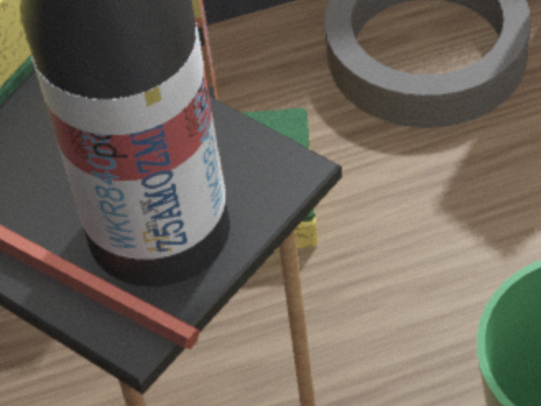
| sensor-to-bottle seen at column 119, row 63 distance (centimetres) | 42.6 |
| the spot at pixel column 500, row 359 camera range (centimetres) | 59.6 |
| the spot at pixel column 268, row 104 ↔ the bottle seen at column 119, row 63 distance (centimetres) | 36.4 |
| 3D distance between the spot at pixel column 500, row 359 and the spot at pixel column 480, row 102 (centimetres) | 20.1 |
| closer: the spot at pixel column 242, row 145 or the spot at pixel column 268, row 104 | spot at pixel column 242, row 145 |
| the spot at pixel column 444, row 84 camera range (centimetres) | 75.4 |
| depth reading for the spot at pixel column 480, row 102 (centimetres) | 76.4 |
